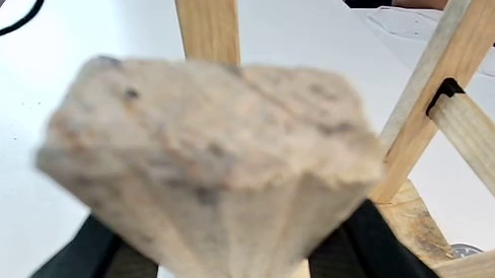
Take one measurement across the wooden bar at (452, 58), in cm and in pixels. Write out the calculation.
Real size ≈ 3.2 cm
Opposite edges: (427, 46), (475, 69)
Apparent size = sqrt((475 - 427)^2 + (69 - 46)^2) = 53 px
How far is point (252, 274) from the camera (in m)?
0.08
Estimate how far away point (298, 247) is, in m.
0.07
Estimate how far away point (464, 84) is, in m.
0.19
